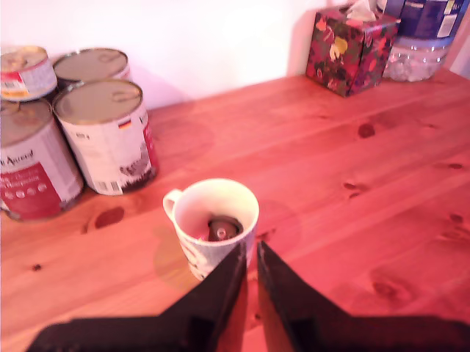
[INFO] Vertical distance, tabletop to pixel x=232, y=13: 13.6 centimetres
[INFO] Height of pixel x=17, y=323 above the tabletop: 0.0 centimetres
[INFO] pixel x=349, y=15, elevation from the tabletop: 12.4 centimetres
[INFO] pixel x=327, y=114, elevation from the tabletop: 0.0 centimetres
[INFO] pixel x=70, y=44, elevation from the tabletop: 12.9 centimetres
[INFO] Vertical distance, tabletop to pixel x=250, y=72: 2.8 centimetres
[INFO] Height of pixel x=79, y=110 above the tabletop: 11.7 centimetres
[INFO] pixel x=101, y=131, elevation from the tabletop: 10.3 centimetres
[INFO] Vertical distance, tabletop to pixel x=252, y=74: 2.3 centimetres
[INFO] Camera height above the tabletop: 31.3 centimetres
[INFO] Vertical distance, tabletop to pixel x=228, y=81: 1.9 centimetres
